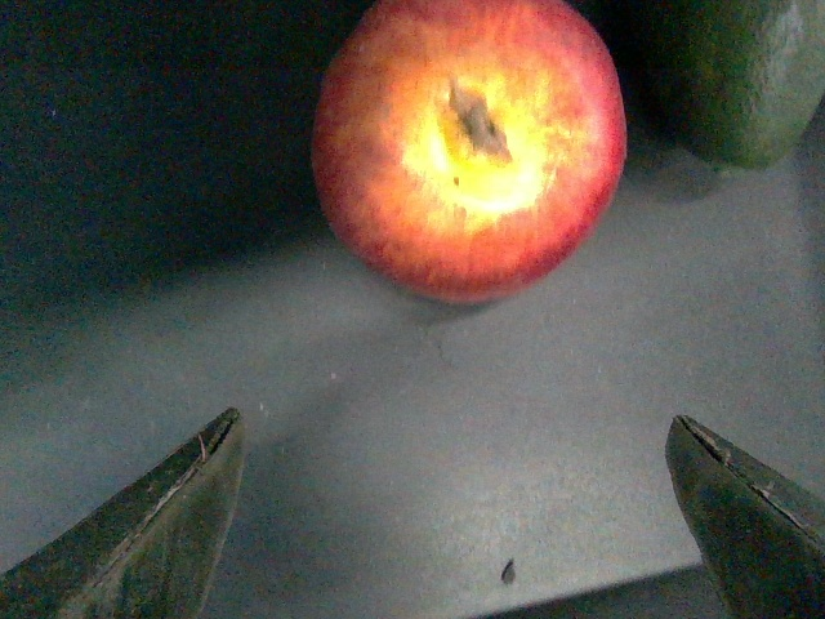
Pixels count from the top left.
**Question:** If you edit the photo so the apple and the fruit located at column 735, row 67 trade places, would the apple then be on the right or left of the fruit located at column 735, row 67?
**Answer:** right

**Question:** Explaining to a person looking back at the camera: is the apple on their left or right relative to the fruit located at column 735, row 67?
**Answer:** right

